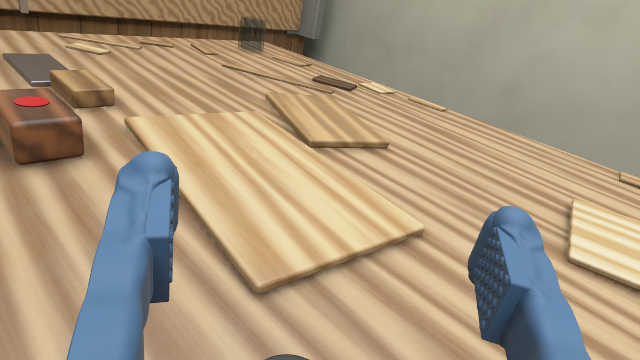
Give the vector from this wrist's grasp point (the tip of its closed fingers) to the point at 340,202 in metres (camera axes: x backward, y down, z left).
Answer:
(-0.407, 0.019, -0.024)

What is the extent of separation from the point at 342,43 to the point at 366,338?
2.224 meters

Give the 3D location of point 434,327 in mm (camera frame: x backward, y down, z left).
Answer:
(-383, 143, -111)

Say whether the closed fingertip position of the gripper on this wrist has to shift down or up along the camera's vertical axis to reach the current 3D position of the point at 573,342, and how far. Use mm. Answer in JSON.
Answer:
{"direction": "down", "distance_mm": 24}

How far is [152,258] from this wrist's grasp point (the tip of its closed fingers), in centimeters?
6.1

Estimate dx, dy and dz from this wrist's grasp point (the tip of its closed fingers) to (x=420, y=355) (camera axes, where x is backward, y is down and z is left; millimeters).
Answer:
(-215, 144, -85)

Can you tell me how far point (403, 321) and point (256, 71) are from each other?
95.4 cm

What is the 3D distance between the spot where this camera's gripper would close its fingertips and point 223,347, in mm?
238

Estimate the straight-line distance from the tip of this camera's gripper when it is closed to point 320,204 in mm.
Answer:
393

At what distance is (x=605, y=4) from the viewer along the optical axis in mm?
1482

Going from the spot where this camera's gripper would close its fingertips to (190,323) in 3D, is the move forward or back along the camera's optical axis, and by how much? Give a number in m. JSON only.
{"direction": "forward", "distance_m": 0.200}

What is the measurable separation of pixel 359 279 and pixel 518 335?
33.6cm

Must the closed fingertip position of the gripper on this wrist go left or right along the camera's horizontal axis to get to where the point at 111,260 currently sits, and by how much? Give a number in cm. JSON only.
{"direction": "left", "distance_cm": 4.9}

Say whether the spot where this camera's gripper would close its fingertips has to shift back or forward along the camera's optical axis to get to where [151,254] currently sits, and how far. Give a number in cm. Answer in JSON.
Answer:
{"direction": "back", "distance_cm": 4.3}

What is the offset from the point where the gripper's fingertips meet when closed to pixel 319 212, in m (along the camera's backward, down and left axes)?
(-0.373, 0.030, 0.005)

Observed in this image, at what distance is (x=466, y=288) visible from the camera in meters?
0.447

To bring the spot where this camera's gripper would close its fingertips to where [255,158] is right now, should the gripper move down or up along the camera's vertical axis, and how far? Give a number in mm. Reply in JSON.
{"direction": "up", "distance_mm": 46}

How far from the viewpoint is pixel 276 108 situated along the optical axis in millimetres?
888

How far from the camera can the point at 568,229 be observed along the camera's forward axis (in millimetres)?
629

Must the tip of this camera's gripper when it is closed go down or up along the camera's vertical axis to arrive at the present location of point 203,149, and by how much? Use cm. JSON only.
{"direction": "up", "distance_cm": 5.9}
